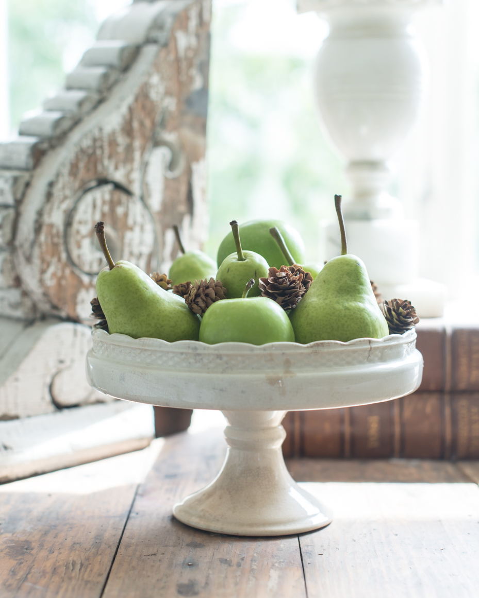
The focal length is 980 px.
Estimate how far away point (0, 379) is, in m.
0.992
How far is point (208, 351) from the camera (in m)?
0.728
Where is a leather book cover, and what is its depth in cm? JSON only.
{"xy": [433, 354], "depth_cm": 104.3}
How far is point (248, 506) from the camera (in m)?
0.828
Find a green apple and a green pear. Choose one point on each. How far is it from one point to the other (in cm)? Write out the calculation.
Green apple: pixel (246, 322), depth ≈ 72.9 cm
Green pear: pixel (339, 301), depth ≈ 76.0 cm
Difference across the image ≈ 7.4 cm
Depth difference = 76.0 − 72.9 = 3.1 cm
Total distance = √(difference across the image² + depth difference²) = √(7.4² + 3.1²) = 8.0 cm
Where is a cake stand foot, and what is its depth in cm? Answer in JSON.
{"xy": [253, 486], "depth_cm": 83.6}
